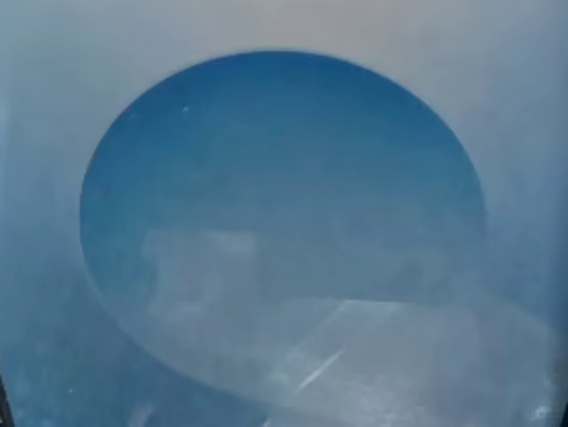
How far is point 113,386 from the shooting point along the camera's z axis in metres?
0.087

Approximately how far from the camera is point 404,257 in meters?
0.075

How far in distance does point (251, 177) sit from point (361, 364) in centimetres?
2.9

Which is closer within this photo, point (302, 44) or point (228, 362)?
point (302, 44)

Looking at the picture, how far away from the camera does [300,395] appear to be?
0.284 ft

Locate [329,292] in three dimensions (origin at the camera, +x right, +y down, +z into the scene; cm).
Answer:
(0.5, 0.9, 7.8)

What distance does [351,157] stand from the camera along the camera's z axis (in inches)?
2.74

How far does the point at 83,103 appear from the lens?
0.068 m

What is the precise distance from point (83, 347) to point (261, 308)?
0.023m

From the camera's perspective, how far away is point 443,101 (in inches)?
2.58

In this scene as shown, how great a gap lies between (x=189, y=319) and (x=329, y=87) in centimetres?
3.4

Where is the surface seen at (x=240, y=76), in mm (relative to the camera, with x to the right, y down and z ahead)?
(-4, -14, 65)

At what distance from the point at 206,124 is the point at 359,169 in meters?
0.017

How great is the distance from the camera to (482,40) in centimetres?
6.2

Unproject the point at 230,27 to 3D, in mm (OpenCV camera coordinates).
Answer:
(-5, -18, 63)

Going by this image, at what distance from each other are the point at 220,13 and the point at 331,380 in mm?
47

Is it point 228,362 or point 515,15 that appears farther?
point 228,362

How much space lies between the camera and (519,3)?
60mm

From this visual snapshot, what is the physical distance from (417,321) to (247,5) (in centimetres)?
4.2

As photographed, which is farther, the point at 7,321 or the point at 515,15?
the point at 7,321

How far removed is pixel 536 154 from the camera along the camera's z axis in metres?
0.067
